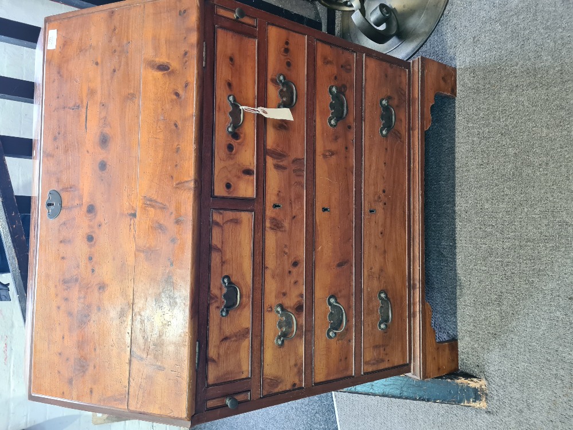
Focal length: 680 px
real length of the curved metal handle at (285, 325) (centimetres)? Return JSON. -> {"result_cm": 9.5}
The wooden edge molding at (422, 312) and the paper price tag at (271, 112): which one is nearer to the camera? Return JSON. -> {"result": "paper price tag"}
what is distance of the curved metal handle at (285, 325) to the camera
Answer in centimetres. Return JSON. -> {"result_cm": 158.7}
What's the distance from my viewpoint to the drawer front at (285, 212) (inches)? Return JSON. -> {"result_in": 63.3}
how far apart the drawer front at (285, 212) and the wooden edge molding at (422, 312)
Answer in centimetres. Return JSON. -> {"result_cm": 50.5}
